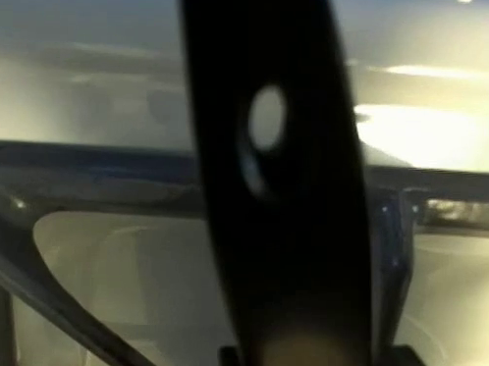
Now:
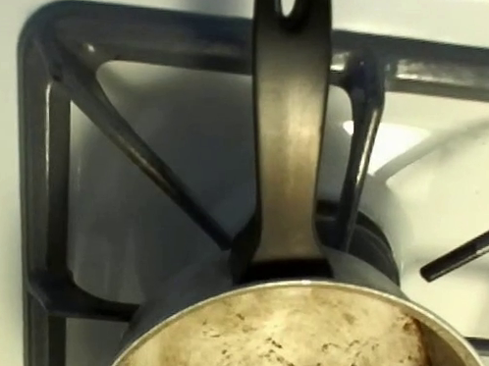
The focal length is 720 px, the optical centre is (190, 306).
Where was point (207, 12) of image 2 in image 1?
[173, 152]
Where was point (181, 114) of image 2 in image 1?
[151, 257]
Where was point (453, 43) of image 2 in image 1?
out of view
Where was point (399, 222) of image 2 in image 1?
[431, 362]
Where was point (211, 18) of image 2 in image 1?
[179, 159]
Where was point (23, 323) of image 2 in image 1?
out of view
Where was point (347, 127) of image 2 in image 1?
hidden
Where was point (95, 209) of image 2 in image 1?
out of view
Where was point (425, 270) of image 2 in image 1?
out of view
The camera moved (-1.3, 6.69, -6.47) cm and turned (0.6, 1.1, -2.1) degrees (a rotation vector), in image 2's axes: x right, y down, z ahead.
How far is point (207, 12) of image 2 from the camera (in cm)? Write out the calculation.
Match in image 1: (173, 152)
Lens distortion: small
With the camera's turn undone = (173, 152) rotated by (-0.6, -1.1, 2.1) degrees = (165, 159)
Shift in y = 159 − 12 = 147 px
Pixels from centre = 159 − 306 = -147 px
Depth = (focal length × move down − pixels from centre × move ahead) ÷ shift = (720 × 6.69 − (-147) × (-6.47)) ÷ 147 = (4816.8 − 951.09) ÷ 147 = 3865.71 ÷ 147 = 26.3 cm
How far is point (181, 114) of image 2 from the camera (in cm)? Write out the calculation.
Match in image 1: (151, 257)
Lens distortion: small
With the camera's turn undone = (151, 257) rotated by (-0.6, -1.1, 2.1) degrees = (139, 263)
Shift in y = 263 − 114 = 149 px
Pixels from centre = 263 − 306 = -43 px
Depth = (focal length × move down − pixels from centre × move ahead) ÷ shift = (720 × 6.69 − (-43) × (-6.47)) ÷ 149 = (4816.8 − 278.21) ÷ 149 = 4538.59 ÷ 149 = 30.5 cm
